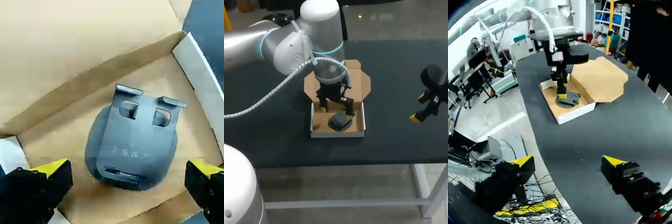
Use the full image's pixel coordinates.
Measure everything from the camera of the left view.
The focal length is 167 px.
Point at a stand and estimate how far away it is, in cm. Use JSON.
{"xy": [130, 143], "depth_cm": 12.9}
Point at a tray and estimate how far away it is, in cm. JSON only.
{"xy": [203, 94], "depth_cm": 14.4}
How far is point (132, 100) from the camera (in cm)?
13.2
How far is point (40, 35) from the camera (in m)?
0.093
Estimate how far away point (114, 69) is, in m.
0.129
